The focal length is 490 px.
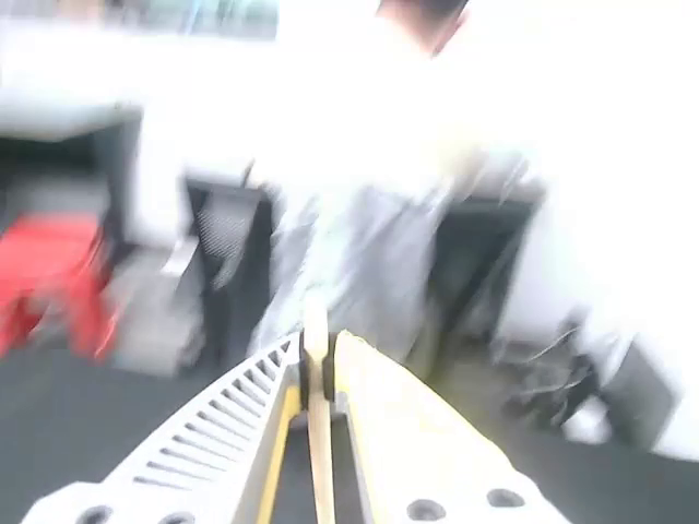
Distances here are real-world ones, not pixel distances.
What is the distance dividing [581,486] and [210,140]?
1947mm

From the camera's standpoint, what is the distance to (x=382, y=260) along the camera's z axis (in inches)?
22.03

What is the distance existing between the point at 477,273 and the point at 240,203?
34.7cm

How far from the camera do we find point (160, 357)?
173.8 cm

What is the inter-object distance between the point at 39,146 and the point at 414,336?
6.178 ft

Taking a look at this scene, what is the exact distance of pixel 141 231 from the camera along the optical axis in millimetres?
2343

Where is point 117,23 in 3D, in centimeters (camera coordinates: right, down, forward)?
(-91.9, -95.0, 196.9)

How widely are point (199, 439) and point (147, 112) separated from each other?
2.272m

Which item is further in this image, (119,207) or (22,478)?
(119,207)

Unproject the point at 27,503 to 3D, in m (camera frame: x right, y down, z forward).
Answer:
(-0.291, 0.220, 0.445)

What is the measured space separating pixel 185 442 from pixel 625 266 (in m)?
1.762

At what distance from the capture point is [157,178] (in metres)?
2.213

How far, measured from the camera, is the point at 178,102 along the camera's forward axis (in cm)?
207.0

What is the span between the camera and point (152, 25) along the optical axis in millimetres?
1966

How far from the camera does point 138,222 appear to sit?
7.614 feet

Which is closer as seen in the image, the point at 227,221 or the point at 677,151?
the point at 227,221

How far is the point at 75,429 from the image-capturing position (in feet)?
1.738

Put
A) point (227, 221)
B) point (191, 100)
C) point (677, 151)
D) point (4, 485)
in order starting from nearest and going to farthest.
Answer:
point (4, 485) → point (227, 221) → point (677, 151) → point (191, 100)

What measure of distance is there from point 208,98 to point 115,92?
1.309 ft

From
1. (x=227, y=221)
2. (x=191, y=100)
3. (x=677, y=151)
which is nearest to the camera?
(x=227, y=221)

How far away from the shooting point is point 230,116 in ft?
6.775

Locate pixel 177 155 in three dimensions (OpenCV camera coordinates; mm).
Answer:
(-746, -466, 2161)
